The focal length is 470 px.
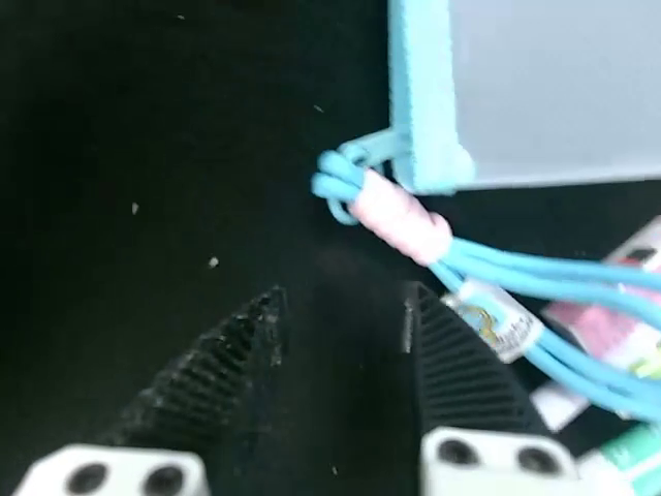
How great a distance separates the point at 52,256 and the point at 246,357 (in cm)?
7.9

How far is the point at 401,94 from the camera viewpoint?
0.470ft

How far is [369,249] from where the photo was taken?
6.01 inches

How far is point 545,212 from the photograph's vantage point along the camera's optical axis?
0.156m

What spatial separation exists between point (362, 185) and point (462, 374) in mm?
63

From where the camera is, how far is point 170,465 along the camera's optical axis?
0.242 feet

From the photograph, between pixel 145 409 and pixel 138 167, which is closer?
pixel 145 409

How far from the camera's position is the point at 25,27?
0.134 meters

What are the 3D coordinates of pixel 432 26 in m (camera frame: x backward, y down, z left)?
(-0.139, -0.064, -0.032)

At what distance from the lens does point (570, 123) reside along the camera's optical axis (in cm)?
15.2

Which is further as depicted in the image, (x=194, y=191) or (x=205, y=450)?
(x=194, y=191)

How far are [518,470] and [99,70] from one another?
144 millimetres

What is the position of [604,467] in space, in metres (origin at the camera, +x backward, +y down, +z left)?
(-0.162, 0.078, -0.097)

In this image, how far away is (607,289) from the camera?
139 millimetres

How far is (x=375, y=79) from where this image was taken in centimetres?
14.5

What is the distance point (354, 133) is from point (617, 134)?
8.7 centimetres

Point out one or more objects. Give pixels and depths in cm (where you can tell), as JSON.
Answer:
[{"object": "blue cord", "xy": [536, 274]}, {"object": "pink bead", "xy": [398, 219], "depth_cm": 14.2}]

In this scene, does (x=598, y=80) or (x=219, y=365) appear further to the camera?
(x=598, y=80)
